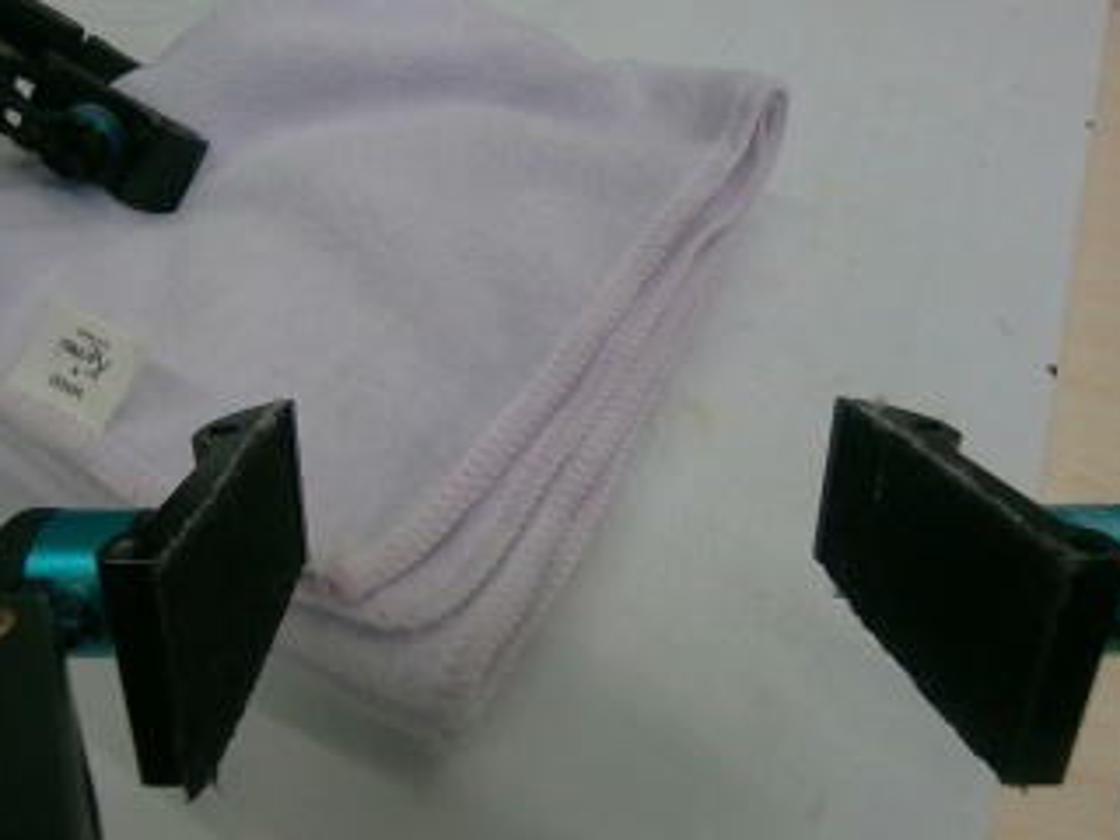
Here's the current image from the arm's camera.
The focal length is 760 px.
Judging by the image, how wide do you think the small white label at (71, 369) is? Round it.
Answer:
About 2 cm.
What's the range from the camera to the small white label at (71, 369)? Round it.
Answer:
About 16 cm.
